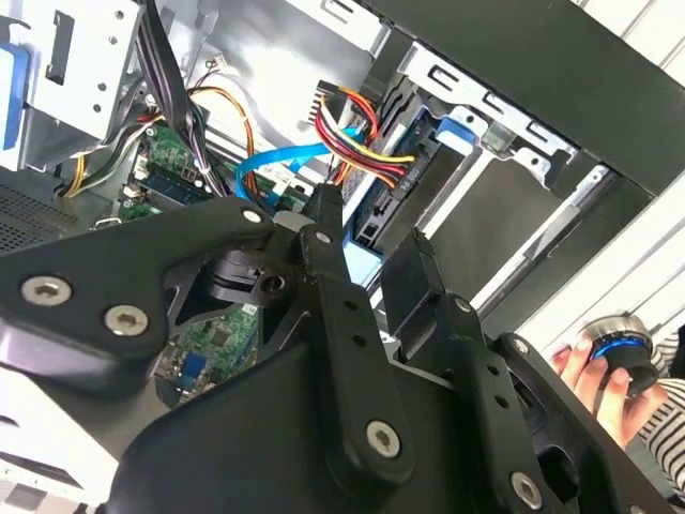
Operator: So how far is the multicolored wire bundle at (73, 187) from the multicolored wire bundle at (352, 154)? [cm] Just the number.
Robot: 26.7
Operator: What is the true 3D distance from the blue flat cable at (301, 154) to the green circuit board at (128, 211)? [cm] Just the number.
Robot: 21.2
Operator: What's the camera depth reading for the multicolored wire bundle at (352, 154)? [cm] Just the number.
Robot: 19.7
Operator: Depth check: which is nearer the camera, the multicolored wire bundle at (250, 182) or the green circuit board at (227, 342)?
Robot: multicolored wire bundle
